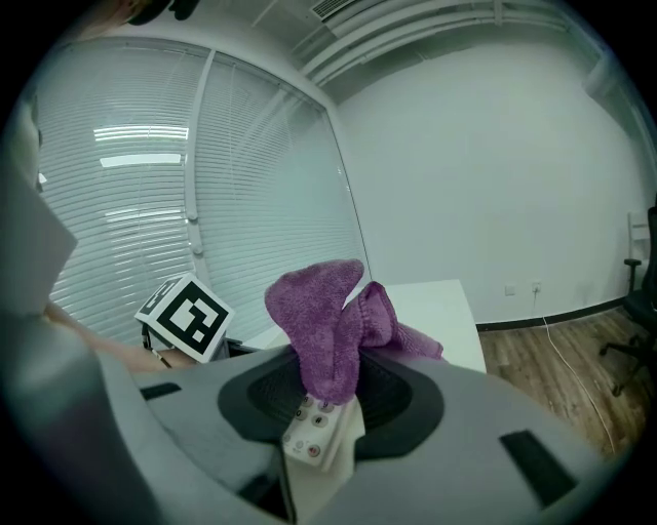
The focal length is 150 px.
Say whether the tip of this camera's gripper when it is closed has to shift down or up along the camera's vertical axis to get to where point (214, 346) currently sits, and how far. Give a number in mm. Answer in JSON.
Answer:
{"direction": "down", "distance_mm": 30}

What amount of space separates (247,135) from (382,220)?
1031 millimetres

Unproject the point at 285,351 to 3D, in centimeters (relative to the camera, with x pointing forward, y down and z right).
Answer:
(7.8, 5.0, -2.5)

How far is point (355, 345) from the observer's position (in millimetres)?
83

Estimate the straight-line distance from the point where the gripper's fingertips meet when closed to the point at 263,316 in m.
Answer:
0.540

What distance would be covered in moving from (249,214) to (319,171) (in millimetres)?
624

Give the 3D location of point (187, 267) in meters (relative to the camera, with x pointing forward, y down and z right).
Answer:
(0.372, 0.015, -0.435)

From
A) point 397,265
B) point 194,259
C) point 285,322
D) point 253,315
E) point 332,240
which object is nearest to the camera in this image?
point 285,322

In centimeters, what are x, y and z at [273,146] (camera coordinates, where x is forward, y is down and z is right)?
(68.6, -61.9, -30.6)

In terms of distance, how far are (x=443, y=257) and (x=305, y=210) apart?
3.304ft

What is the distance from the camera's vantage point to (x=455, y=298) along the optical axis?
0.395 metres

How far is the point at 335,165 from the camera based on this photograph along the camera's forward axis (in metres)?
1.113

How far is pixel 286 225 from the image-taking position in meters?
0.708

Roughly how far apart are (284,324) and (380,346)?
5.9 centimetres

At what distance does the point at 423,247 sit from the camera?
1048 millimetres

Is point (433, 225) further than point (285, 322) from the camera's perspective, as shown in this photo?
Yes

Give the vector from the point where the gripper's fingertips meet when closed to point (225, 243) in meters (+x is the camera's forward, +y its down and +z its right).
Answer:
(0.375, -0.119, -0.364)

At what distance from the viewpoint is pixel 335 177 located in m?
1.088

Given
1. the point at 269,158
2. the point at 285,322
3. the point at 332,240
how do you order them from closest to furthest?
the point at 285,322 → the point at 269,158 → the point at 332,240

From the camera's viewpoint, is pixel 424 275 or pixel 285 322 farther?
pixel 424 275

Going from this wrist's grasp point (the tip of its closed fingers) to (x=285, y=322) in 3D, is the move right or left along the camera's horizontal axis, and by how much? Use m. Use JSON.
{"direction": "left", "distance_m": 0.019}

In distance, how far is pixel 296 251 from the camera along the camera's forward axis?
2.410 feet

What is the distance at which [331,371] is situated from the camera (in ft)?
0.255

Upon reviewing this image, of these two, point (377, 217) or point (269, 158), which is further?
point (377, 217)

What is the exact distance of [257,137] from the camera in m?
0.609

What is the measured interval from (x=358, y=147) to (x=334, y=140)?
23.0 cm

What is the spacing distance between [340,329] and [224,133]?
85.6 cm
